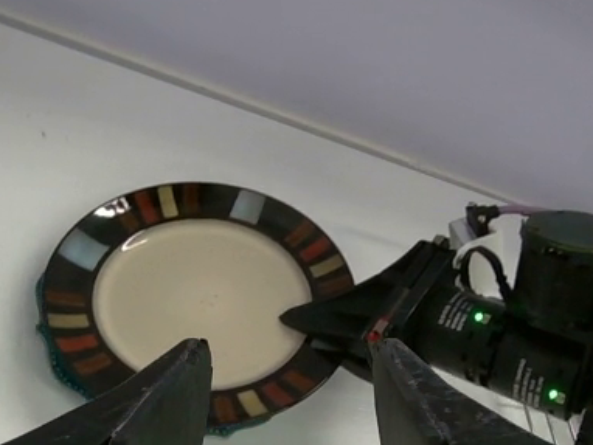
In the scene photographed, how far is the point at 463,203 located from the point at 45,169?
49.2 cm

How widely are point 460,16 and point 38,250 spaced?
0.490 metres

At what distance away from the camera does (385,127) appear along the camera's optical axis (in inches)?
30.42

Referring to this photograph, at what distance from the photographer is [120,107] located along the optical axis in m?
0.621

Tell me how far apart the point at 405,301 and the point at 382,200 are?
332 millimetres

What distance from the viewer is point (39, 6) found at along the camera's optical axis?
661 millimetres

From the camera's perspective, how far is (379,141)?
78.8 centimetres

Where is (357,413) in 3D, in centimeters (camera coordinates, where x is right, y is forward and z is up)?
(5.1, 48.9, -15.8)

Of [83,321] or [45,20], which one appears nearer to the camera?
[83,321]

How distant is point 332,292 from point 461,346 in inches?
5.25

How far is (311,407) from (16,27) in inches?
19.23

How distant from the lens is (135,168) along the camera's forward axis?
572 millimetres

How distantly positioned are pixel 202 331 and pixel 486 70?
47.6cm

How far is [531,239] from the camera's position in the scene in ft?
1.071

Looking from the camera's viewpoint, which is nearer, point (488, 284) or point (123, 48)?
point (488, 284)

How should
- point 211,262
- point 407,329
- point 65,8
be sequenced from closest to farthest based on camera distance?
point 407,329
point 211,262
point 65,8

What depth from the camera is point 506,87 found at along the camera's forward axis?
73.3 cm

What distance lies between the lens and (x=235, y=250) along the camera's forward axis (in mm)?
487

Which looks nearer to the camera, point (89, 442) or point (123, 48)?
point (89, 442)

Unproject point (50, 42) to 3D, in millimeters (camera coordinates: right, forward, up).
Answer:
(-251, 646, 183)

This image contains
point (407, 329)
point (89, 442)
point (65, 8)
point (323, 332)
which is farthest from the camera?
point (65, 8)

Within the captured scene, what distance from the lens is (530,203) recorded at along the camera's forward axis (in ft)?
2.852

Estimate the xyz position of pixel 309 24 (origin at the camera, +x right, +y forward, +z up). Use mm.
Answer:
(15, 677, 212)
